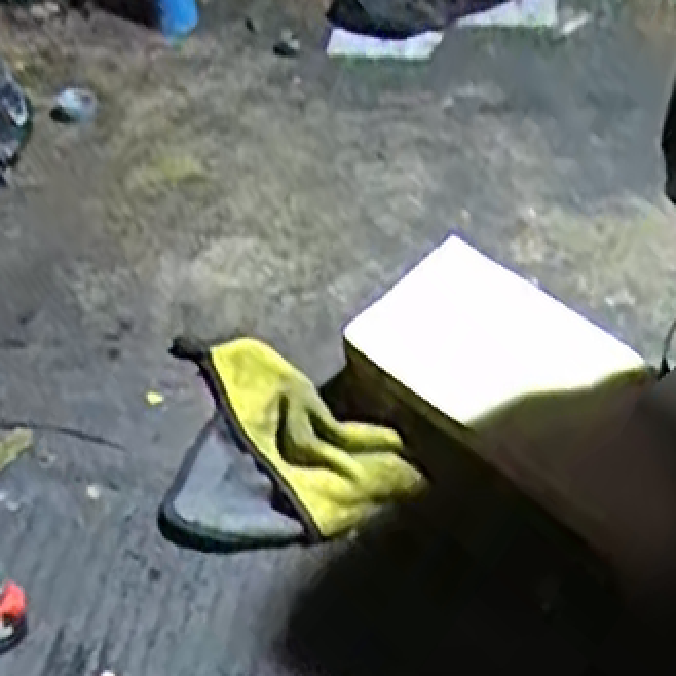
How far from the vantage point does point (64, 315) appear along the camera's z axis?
118.0 cm

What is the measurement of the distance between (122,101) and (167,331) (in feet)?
1.24

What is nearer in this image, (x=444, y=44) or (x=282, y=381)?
(x=282, y=381)

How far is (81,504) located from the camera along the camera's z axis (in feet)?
3.42

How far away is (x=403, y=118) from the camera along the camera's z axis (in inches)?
55.23

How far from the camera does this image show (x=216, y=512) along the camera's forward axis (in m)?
1.01

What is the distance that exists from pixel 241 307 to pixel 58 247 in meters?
0.22

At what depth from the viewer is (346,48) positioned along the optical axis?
1.55 m

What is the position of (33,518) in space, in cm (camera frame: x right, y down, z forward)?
(-25.8, 15.3, 102.4)

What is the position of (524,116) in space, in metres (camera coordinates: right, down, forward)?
(0.211, -0.250, 1.411)

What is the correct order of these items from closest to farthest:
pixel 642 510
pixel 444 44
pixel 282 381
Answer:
pixel 642 510 → pixel 282 381 → pixel 444 44

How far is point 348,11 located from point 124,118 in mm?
397

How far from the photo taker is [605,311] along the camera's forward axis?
3.892 feet

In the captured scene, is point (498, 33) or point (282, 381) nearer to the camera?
point (282, 381)

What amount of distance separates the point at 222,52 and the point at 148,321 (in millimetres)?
498

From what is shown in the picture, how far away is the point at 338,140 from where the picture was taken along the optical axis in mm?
1356

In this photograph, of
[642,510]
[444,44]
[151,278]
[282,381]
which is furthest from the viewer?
[444,44]

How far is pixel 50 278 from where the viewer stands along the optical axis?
1213 millimetres

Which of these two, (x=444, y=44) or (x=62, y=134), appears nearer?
(x=62, y=134)

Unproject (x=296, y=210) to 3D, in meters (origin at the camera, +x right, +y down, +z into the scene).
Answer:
(-0.042, -0.129, 1.258)

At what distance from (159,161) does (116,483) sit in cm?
40.1

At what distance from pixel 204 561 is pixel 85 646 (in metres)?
0.13

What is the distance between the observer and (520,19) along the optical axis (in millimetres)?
1605
